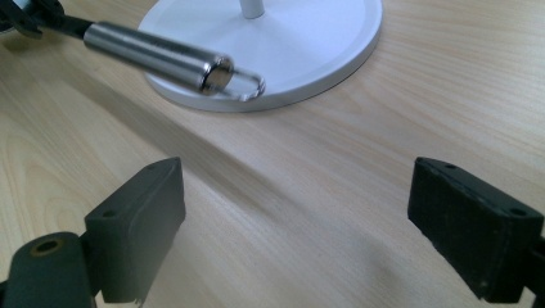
Which is closer: point 410,248, point 108,275?
point 108,275
Which of these is closer to the viewer: point 148,41 or point 375,16?
point 148,41
Q: distance between point 196,119 and point 410,248 in cm? Leave out the unit.
14.7
Answer this for the image: point 37,149 closer to the camera than point 423,275? Return a boolean.
False
What distance separates point 196,119 from the camera in cm? Leave out the unit.
19.1
What is the direct line distance between point 148,41 and point 37,149 in cm? Leave out the unit.
11.9
